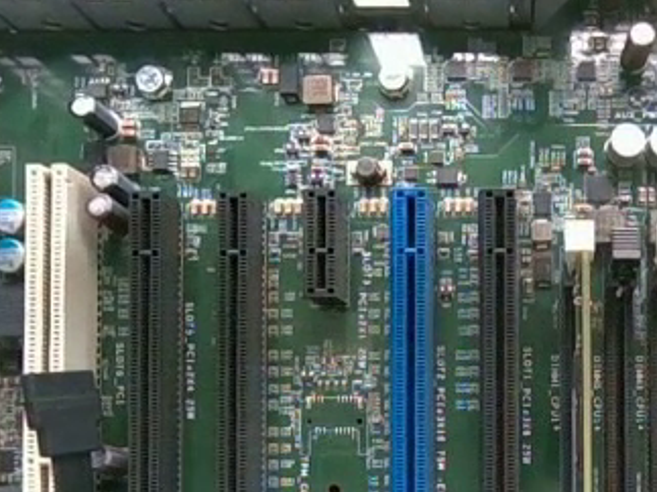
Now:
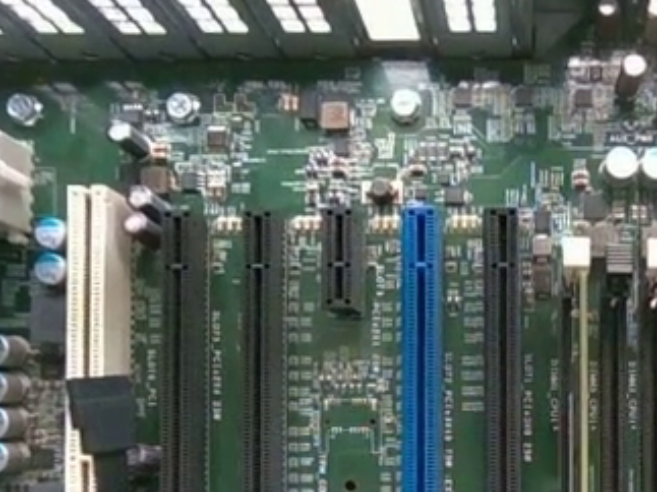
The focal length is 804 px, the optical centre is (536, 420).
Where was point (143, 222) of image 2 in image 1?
[108, 204]
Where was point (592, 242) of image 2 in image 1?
[597, 226]
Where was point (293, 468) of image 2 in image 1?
[273, 471]
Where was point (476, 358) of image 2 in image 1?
[471, 352]
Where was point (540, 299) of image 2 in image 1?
[540, 289]
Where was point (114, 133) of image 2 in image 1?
[78, 107]
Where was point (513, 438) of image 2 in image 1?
[511, 438]
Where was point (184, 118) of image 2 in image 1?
[154, 93]
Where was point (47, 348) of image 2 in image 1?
[6, 342]
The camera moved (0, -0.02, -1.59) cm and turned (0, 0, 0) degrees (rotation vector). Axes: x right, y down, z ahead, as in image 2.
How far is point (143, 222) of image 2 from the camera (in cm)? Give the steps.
Match in image 1: (108, 204)
Lens distortion: small
Without the rotation = (108, 204) rotated by (0, 0, 0) degrees = (108, 204)
Shift in x = 108 - 143 = -35 px
Pixels from centre = 108 - 536 = -428 px
Depth = (focal length * move right - pixels from centre * move ahead) / shift = (804 * 0 - (-428) * (-1.59)) / (-35) = (0 - 680.52) / (-35) = -680.52 / (-35) = 19.4 cm
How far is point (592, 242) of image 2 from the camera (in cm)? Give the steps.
Match in image 1: (597, 226)
Lens distortion: small
Without the rotation = (597, 226) rotated by (0, 0, 0) degrees = (597, 226)
Shift in y = 226 - 242 = -16 px
Pixels from centre = 226 - 420 = -194 px
Depth = (focal length * move down - pixels from centre * move ahead) / shift = (804 * (-0.02) - (-194) * (-1.59)) / (-16) = (-16.08 - 308.46) / (-16) = -324.54 / (-16) = 20.3 cm
